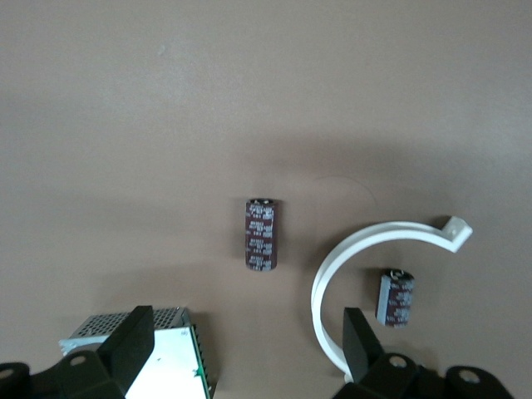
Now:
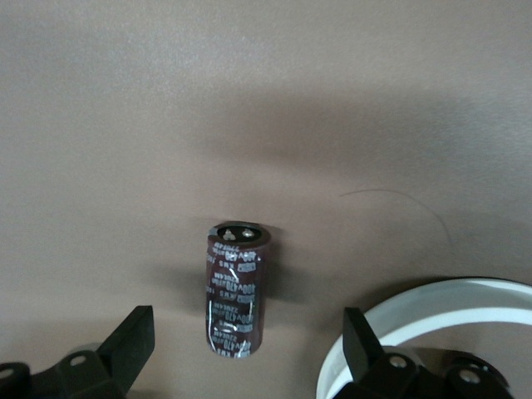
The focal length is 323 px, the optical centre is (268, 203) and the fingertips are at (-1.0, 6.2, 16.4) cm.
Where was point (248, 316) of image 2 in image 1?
[269, 244]
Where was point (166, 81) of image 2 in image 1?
[220, 126]
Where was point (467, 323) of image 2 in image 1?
[390, 242]
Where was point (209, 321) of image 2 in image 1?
[247, 251]
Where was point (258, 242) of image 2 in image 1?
[272, 204]
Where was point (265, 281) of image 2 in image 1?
[276, 228]
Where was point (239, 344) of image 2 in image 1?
[265, 262]
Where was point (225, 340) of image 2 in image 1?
[257, 260]
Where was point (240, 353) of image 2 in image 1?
[266, 267]
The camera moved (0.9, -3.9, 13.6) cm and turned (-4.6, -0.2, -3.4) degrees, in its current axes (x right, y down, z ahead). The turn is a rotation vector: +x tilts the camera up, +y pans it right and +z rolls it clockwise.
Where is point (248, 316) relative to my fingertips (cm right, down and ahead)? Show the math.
In image 1: (269, 244)
Lens distortion: small
Corrected for the turn = (269, 244) rotated by (4.6, 0.2, 3.4) degrees = (268, 218)
Parallax in y = 218 − 316 = -98 px
Pixels from centre = 218 − 203 = 15 px
Depth = (focal length × move down − pixels from centre × move ahead) / parallax = (323 × (-3.9) − 15 × 13.6) / (-98) = (-1259.7 − 204) / (-98) = -1463.7 / (-98) = 14.9 cm
Right of the camera = (x − centre x) × depth / focal length = (248 − 268) × 14.9 / 323 = -0.9 cm
Down from the camera = (y − centre y) × depth / focal length = (316 − 203) × 14.9 / 323 = 5.2 cm
From the fingertips = (right, down, depth) − fingertips = (-0.9, 5.2, 14.9) − (-1.0, 6.2, 16.4) = (0.1, -1.0, -1.5) cm
Between the fingers? maybe
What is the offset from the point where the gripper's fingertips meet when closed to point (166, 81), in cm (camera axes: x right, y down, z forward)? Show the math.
In image 1: (220, 126)
Lens distortion: small
Corrected for the turn = (220, 126) rotated by (4.6, 0.2, 3.4) degrees = (226, 95)
Parallax in x = 226 − 166 = 60 px
Pixels from centre = 226 − 268 = -42 px
Depth = (focal length × move right − pixels from centre × move ahead) / parallax = (323 × 0.9 − (-42) × 13.6) / 60 = (290.7 − (-571.2)) / 60 = 861.9 / 60 = 14.4 cm
Right of the camera = (x − centre x) × depth / focal length = (166 − 268) × 14.4 / 323 = -4.5 cm
Down from the camera = (y − centre y) × depth / focal length = (81 − 203) × 14.4 / 323 = -5.4 cm
From the fingertips = (right, down, depth) − fingertips = (-4.5, -5.4, 14.4) − (-1.0, 6.2, 16.4) = (-3.5, -11.6, -2.0) cm
Between the fingers? no
